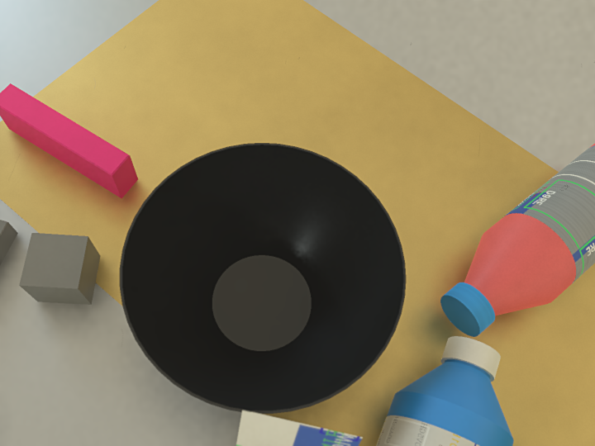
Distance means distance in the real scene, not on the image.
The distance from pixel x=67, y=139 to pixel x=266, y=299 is 16.0 cm.
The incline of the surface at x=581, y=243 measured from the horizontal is 27°.
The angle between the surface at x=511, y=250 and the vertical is 57°.
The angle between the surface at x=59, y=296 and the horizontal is 90°.
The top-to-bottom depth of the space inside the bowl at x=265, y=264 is 6.7 cm.
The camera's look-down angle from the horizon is 65°.
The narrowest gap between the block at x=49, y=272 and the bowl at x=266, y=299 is 4.0 cm.
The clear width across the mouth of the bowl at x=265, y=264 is 14.5 cm.
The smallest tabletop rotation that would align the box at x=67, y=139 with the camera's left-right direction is 31°.
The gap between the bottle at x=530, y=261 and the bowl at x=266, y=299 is 4.2 cm.
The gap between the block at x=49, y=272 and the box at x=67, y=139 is 4.1 cm.
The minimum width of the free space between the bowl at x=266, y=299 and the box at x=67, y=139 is 5.2 cm.
